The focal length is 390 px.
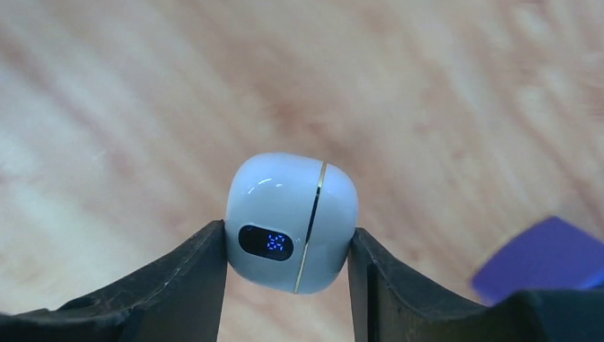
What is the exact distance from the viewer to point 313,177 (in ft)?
0.41

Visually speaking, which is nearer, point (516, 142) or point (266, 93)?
point (266, 93)

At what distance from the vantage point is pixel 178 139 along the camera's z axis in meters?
0.25

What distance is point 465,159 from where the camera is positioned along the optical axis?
0.29 m

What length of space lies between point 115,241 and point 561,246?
12.70 inches

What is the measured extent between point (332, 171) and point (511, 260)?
0.24m

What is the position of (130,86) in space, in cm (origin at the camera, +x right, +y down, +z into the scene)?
(-10.7, -5.3, 24.3)

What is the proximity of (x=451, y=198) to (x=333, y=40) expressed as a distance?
14.8 centimetres

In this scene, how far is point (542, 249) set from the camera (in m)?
0.29

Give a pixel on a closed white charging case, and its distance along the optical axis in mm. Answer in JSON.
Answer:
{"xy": [290, 223], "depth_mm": 125}

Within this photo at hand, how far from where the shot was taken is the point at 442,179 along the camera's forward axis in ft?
0.95

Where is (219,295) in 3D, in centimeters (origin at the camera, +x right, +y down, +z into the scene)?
(-2.7, 4.1, 12.5)

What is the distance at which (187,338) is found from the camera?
91 mm

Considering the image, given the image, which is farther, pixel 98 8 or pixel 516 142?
pixel 516 142

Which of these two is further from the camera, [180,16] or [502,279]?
[502,279]

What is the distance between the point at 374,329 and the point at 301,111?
0.641ft

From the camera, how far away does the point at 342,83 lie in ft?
0.87

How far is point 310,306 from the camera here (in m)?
0.29
